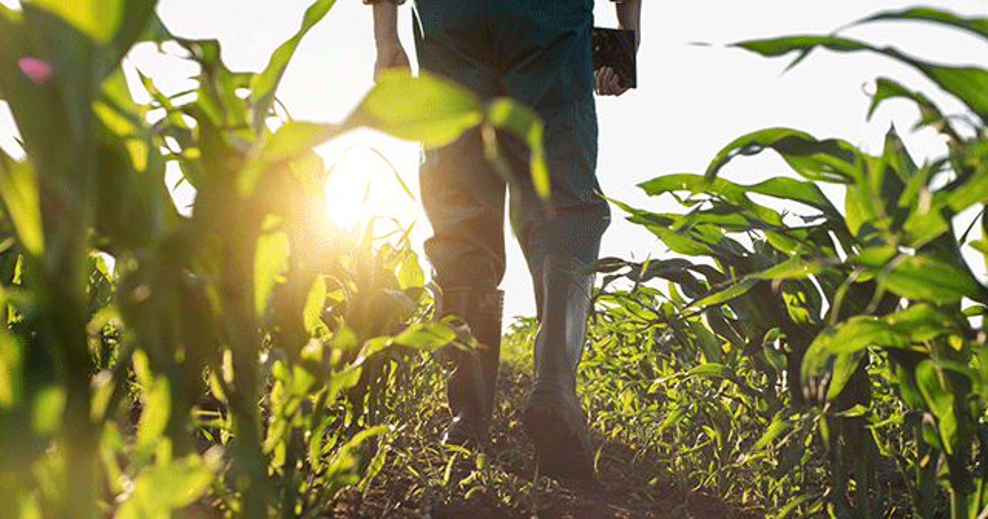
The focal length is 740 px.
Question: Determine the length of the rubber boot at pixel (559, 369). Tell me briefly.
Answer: I'd put the rubber boot at pixel (559, 369) at 1.3 feet.

